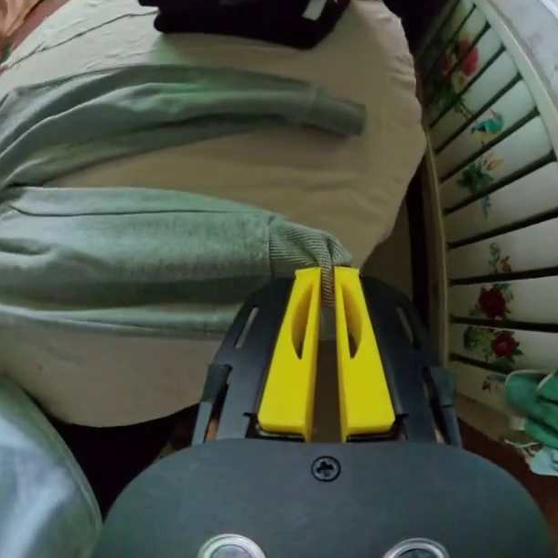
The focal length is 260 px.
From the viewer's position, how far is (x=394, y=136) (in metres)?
0.350

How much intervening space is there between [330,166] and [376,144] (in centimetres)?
9.0

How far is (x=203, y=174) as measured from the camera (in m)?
0.342

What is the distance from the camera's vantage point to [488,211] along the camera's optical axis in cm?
59.5

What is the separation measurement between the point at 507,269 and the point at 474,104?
58.4 cm

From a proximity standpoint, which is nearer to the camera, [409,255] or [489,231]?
[489,231]

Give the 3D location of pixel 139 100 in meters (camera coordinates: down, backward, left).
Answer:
(-0.280, -0.325, 0.238)

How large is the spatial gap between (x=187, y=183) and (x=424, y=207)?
102.6 cm

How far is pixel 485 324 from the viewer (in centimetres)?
61.7

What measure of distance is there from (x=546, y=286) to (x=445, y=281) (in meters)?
0.438

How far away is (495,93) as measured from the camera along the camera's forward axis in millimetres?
469

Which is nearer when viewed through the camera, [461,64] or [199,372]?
[199,372]

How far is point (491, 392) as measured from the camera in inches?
21.90

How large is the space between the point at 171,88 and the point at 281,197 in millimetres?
276

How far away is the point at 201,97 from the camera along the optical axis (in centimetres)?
32.1

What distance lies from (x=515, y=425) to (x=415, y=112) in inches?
29.98

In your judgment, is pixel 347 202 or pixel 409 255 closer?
pixel 347 202

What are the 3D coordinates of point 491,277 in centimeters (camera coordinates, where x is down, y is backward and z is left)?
(0.0, -59.4, -63.4)

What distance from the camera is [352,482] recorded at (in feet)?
0.137

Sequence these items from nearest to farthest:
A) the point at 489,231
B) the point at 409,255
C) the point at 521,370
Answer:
1. the point at 521,370
2. the point at 489,231
3. the point at 409,255

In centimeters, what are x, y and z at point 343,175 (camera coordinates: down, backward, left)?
(-15.1, -34.3, -9.0)

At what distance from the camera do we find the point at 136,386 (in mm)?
318

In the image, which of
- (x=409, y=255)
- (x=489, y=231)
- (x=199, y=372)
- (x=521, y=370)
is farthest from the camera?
(x=409, y=255)
